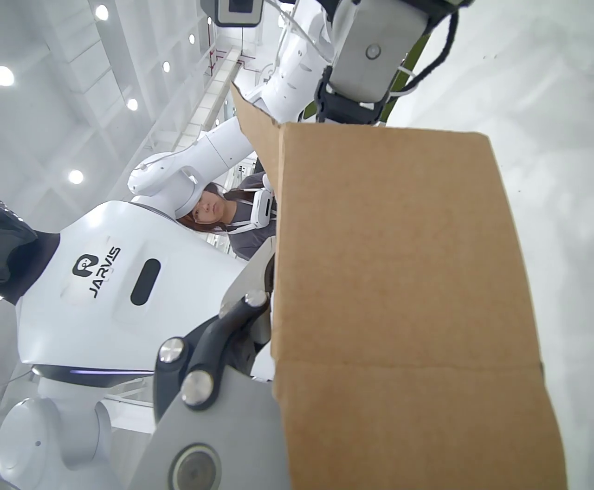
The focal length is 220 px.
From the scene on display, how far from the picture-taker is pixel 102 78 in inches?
147.07

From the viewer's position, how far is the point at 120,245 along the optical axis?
31.5cm

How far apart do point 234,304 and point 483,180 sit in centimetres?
9.9

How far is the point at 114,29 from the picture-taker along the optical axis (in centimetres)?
351.6

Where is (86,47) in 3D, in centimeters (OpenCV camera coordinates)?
(-337.4, -321.5, 332.2)

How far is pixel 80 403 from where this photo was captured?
297 millimetres

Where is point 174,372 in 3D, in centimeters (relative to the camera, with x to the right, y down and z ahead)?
(-3.3, 3.9, 6.3)

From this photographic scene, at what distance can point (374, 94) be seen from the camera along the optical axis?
0.464 ft

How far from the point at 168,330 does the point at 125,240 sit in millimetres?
148

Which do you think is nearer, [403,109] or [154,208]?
[154,208]

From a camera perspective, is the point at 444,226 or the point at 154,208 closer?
the point at 444,226

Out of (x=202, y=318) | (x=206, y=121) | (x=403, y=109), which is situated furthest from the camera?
(x=206, y=121)

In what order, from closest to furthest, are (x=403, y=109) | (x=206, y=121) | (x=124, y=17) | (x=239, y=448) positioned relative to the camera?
(x=239, y=448)
(x=403, y=109)
(x=124, y=17)
(x=206, y=121)

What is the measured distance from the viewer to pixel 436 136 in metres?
0.077

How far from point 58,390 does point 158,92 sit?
6.394 meters

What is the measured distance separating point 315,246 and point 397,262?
2.3 centimetres

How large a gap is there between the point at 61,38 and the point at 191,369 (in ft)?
17.737

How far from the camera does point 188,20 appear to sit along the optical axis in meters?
4.878

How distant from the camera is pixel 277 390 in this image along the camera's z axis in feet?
0.165

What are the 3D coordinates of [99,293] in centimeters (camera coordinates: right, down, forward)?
(-24.7, 7.4, 28.2)

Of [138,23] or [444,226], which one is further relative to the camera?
[138,23]

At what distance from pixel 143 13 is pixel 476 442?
632.2 centimetres

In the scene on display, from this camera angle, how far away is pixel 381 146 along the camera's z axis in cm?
7.6
